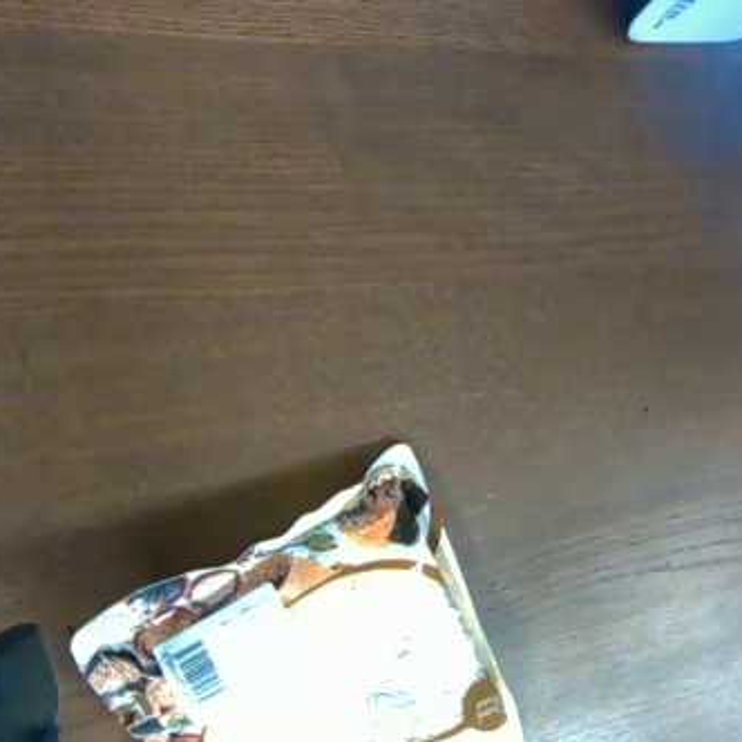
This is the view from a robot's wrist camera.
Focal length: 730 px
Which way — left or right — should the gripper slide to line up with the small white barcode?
left
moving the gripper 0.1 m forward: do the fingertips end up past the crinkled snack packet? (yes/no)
No.
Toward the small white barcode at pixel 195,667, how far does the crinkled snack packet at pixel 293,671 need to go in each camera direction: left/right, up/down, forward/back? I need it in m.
left 0.034, up 0.008, back 0.017
